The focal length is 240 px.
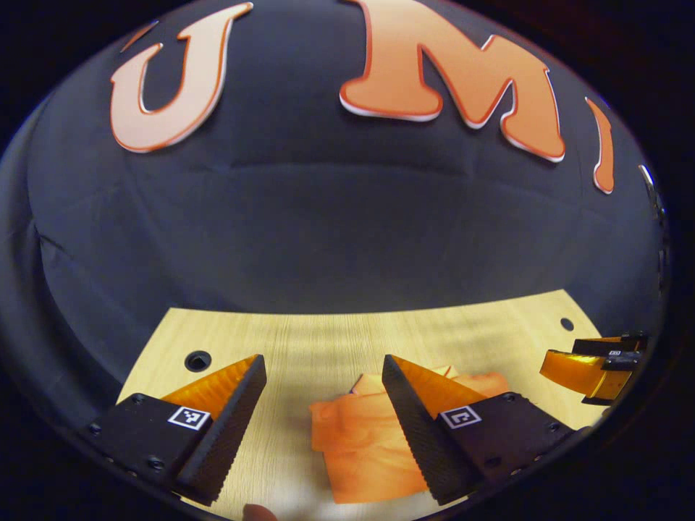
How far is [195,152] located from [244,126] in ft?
0.282

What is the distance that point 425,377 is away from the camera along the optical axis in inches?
4.35

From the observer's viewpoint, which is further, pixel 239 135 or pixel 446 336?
pixel 446 336

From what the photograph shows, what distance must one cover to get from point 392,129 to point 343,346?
0.391 meters

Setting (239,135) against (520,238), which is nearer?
(239,135)

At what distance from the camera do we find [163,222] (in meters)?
0.304

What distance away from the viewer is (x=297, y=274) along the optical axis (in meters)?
0.367

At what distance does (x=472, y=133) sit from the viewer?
8.95 inches

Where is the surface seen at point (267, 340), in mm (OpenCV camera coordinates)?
(-148, 171, 393)

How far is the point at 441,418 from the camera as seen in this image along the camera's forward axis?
0.067 meters

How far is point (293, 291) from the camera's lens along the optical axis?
0.395 meters

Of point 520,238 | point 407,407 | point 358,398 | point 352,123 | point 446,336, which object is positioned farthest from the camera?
point 446,336

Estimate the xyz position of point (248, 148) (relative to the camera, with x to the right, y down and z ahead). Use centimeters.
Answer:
(-11.8, -15.9, 23.6)

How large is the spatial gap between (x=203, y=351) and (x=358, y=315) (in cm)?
32.5

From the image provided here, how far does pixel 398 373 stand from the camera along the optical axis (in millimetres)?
120

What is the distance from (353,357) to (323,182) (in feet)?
1.045

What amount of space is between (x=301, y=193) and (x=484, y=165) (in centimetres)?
25.6

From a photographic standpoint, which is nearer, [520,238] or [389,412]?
[389,412]

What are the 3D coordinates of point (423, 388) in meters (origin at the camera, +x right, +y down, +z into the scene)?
(0.042, 0.075, 0.100)

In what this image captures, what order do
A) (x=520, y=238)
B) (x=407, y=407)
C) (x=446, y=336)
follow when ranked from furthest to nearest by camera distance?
1. (x=446, y=336)
2. (x=520, y=238)
3. (x=407, y=407)

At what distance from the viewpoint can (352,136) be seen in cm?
23.2

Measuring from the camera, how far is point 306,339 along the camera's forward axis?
1.323 feet

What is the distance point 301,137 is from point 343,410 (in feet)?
1.346
